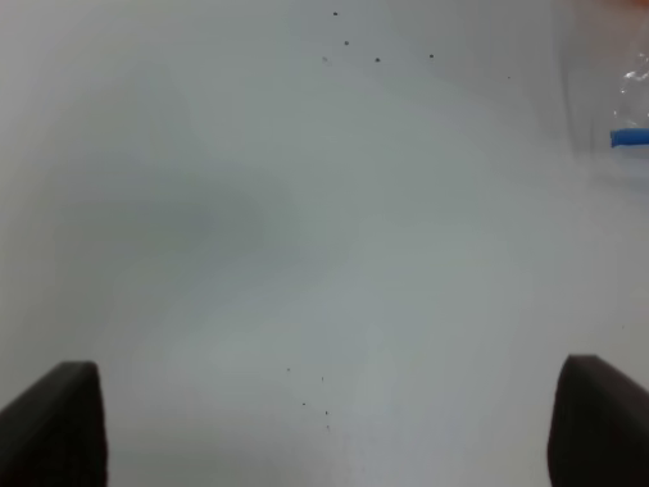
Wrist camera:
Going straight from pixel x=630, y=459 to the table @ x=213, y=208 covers 0.337 m.
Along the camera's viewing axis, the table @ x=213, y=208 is 0.418 m out.
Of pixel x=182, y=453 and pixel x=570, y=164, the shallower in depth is pixel x=182, y=453.
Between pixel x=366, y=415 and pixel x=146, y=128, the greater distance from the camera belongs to pixel x=146, y=128.
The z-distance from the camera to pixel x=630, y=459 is 0.100 m.
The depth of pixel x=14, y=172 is 0.418 m.
